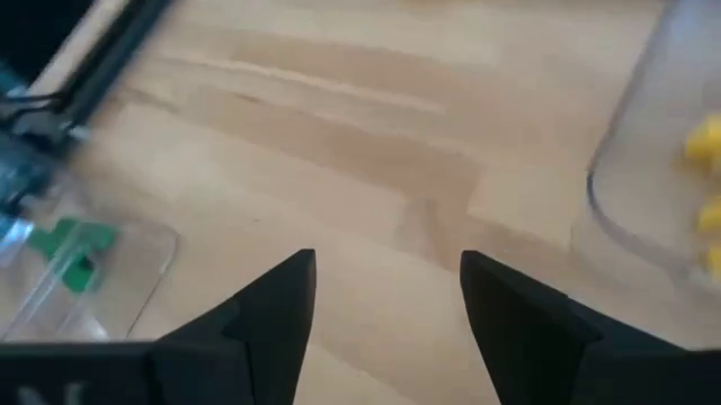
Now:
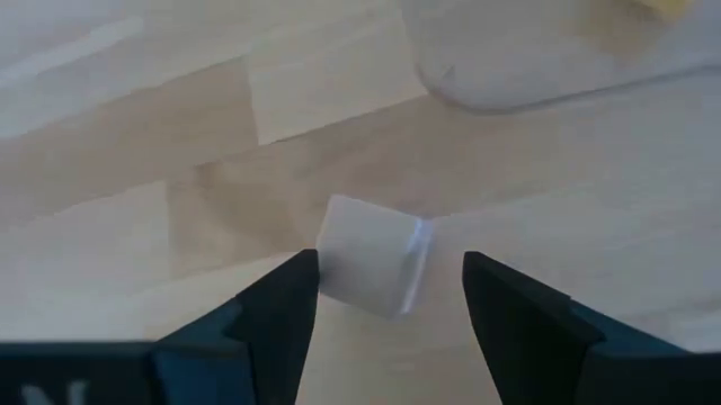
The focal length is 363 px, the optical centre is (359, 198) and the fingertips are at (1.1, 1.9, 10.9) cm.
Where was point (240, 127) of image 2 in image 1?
[461, 197]
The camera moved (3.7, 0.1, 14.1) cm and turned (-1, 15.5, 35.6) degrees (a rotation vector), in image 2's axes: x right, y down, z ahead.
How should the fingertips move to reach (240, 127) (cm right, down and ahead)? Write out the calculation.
Match in image 1: (461, 197)
Lens distortion: small
With the camera's turn undone = (461, 197) rotated by (1, -15.5, -35.6) degrees = (346, 163)
Disparity in x = 346 - 240 = 106 px
Pixels from centre = 346 - 359 = -13 px
Depth = (focal length · move right - pixels from centre · move ahead) / disparity = (363 · 3.7 - (-13) · 14.1) / 106 = (1343.1 - (-183.3)) / 106 = 1526.4 / 106 = 14.4 cm
Right of the camera = (x - centre x) · depth / focal length = (240 - 359) · 14.4 / 363 = -4.7 cm
Down from the camera = (y - centre y) · depth / focal length = (127 - 198) · 14.4 / 363 = -2.8 cm
From the fingertips = (right, down, depth) - fingertips = (-4.7, -2.8, 14.4) - (1.1, 1.9, 10.9) = (-5.8, -4.7, 3.5) cm
Between the fingers? no
